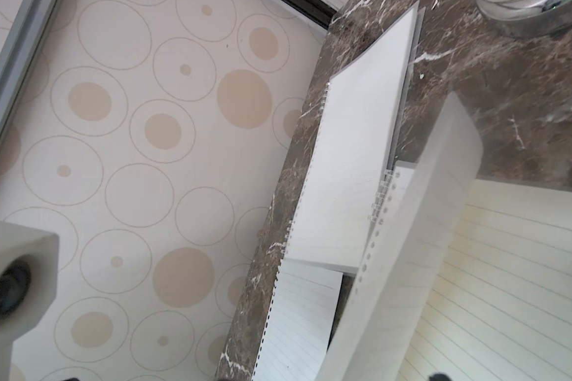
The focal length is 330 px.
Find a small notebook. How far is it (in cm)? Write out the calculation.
Location: (328, 235)
Opposite edges: (320, 265), (380, 36)
Size in pixels = sqrt((380 - 320)^2 + (265 - 36)^2) = 237 px
Physical size: about 25.5 cm
Distance from the camera = focal length * physical size / size in pixels = 330 * 25.5 / 237 = 35.5 cm
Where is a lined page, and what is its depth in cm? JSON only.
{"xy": [555, 265], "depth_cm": 15.1}
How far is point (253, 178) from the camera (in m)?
0.660
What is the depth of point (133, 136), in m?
0.568
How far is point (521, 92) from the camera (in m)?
0.199
